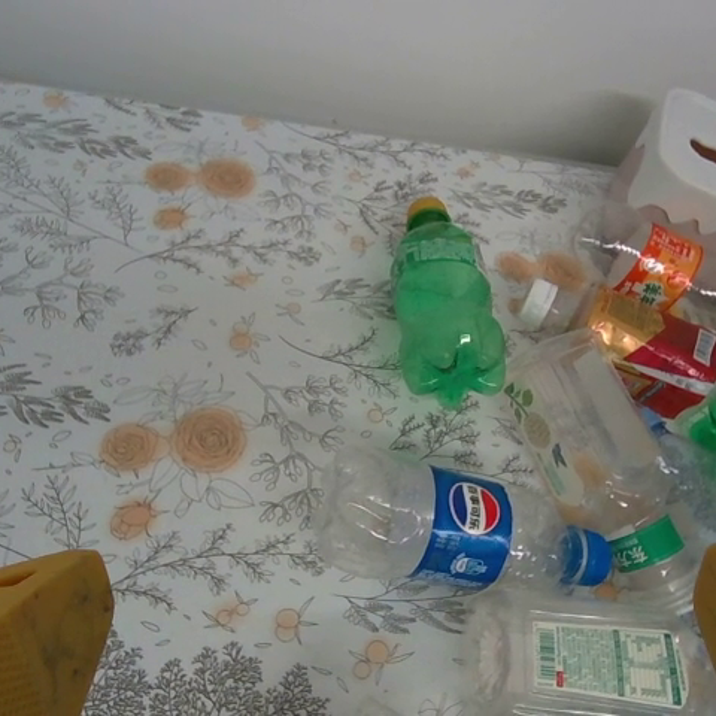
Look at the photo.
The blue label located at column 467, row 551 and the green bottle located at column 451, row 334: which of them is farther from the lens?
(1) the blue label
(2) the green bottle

2

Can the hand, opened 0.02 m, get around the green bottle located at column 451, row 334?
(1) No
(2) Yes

1

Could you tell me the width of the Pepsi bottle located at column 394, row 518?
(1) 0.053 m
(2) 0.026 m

1

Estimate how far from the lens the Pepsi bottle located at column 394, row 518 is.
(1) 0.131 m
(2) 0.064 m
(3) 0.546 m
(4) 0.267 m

4

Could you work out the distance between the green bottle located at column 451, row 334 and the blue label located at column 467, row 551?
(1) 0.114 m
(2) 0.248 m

1

